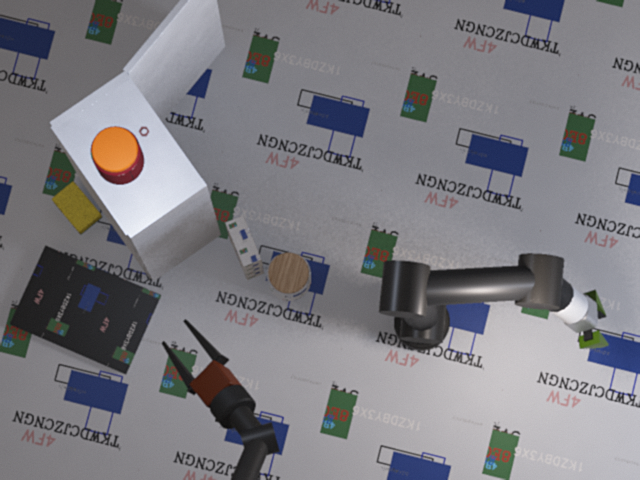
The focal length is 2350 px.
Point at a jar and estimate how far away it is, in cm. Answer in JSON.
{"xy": [117, 155], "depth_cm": 400.2}
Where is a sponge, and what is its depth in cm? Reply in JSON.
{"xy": [77, 207], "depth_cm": 462.5}
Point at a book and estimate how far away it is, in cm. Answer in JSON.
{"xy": [85, 309], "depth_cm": 461.5}
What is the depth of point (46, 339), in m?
4.61
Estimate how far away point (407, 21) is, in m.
4.72
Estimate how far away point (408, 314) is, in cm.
415.7
